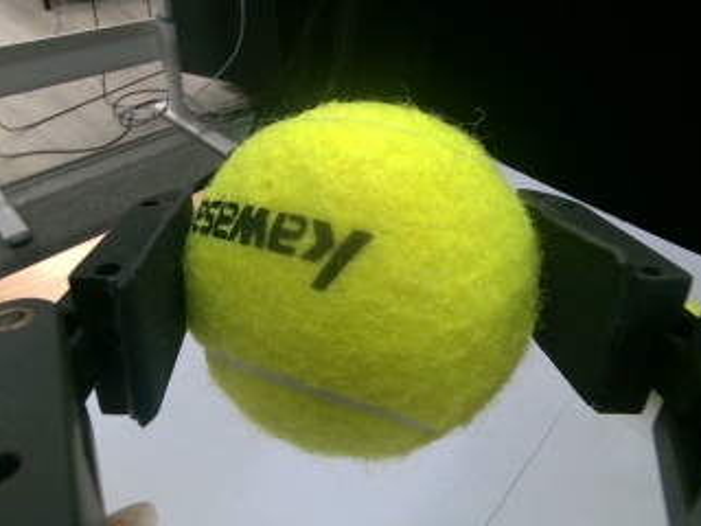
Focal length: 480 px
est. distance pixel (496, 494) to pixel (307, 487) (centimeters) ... 11.3
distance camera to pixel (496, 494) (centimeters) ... 29.0
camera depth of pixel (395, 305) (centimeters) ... 7.7
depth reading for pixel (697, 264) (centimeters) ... 47.7
